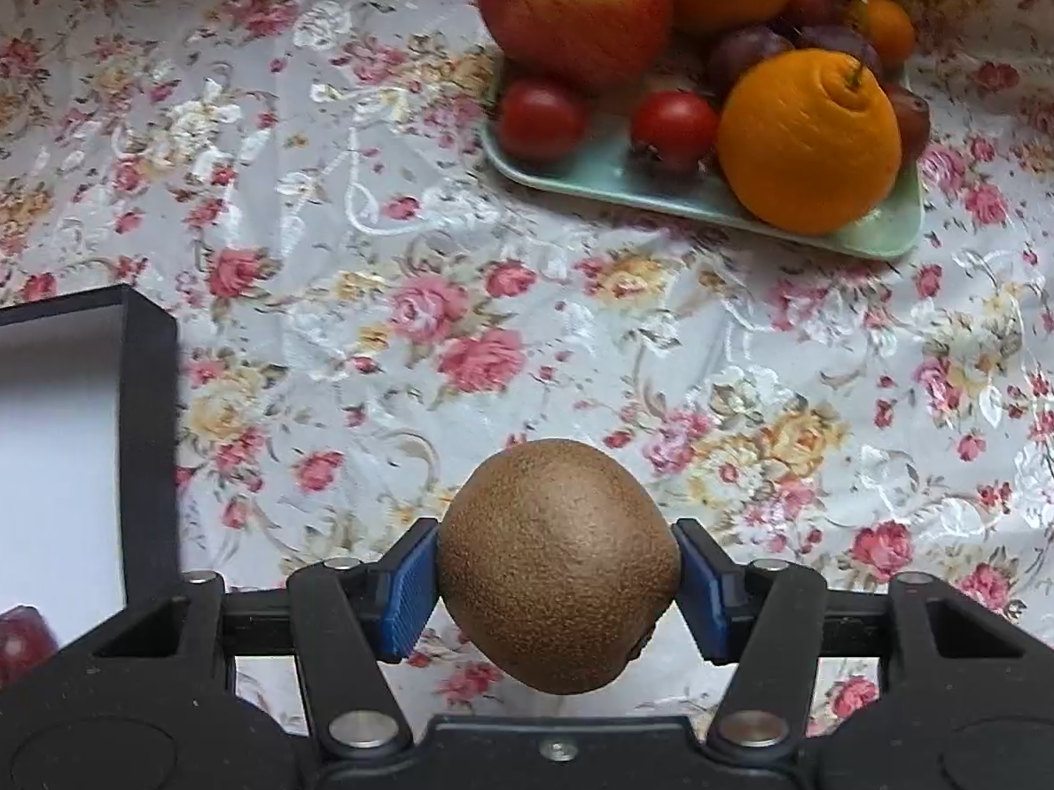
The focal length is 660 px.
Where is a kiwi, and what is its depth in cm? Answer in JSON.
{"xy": [557, 559], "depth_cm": 12.2}
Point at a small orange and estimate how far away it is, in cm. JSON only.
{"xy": [877, 19], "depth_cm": 24.5}
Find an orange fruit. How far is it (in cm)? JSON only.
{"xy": [808, 131], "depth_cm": 19.4}
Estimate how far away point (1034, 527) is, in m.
0.21
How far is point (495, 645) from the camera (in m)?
0.13
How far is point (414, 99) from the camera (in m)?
0.26
